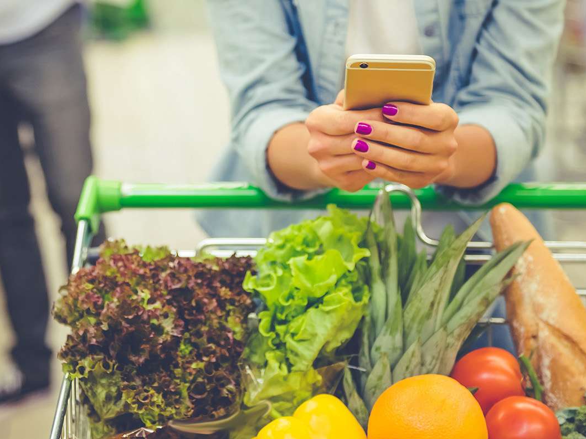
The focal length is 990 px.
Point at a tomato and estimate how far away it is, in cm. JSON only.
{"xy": [489, 376], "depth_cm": 78.0}
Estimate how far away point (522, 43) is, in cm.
90.5
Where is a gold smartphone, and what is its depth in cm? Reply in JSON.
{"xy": [387, 80], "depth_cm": 70.9}
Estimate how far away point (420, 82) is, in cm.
70.9
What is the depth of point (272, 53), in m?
0.944
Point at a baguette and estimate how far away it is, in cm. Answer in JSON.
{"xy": [550, 316], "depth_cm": 82.2}
